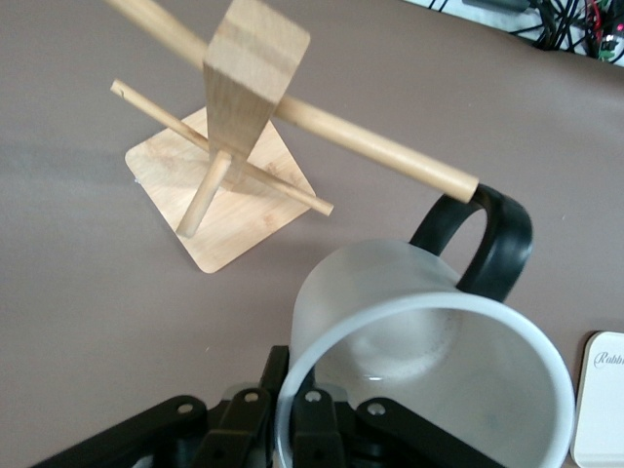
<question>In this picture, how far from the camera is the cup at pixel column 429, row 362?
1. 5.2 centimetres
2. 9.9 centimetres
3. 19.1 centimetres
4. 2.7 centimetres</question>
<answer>3. 19.1 centimetres</answer>
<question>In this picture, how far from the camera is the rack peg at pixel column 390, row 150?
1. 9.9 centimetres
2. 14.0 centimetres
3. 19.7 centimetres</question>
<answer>2. 14.0 centimetres</answer>
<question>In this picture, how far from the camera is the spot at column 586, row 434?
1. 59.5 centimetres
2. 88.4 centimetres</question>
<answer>1. 59.5 centimetres</answer>
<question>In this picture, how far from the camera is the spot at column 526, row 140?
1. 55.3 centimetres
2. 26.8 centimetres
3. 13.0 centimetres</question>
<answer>1. 55.3 centimetres</answer>
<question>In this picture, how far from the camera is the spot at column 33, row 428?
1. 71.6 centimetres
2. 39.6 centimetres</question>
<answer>2. 39.6 centimetres</answer>
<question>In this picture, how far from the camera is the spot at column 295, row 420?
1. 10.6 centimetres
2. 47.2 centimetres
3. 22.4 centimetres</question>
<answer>1. 10.6 centimetres</answer>
